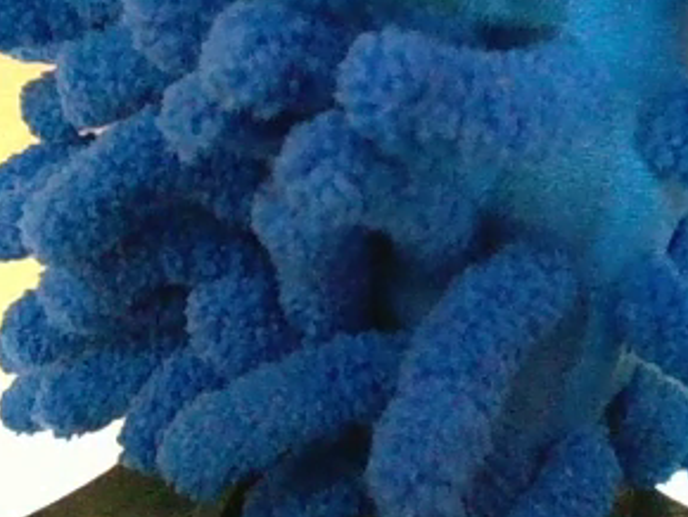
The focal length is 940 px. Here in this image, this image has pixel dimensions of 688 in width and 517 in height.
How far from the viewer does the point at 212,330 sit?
8.9cm

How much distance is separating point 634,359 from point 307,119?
0.042 m

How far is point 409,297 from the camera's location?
8.3 cm

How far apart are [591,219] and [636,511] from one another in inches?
0.99

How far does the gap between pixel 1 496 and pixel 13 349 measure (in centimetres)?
24.8

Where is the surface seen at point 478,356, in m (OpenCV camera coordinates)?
(0.011, 0.008, 0.076)

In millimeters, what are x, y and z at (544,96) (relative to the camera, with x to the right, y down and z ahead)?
(16, -13, 72)

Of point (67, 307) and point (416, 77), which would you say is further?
point (67, 307)

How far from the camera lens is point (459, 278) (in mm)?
80

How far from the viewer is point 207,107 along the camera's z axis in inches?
3.08

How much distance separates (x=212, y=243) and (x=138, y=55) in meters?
0.019

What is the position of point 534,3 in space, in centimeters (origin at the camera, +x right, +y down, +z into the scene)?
(1.5, -2.1, 7.5)

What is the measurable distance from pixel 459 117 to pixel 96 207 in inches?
1.43

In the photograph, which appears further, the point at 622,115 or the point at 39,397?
the point at 39,397

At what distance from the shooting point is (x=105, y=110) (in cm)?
9.2

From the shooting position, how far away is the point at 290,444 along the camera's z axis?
84mm

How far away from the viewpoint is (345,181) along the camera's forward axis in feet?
0.242

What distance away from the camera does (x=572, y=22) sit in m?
0.075

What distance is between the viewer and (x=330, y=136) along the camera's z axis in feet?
0.245

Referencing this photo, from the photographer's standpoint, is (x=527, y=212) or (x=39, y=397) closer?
(x=527, y=212)
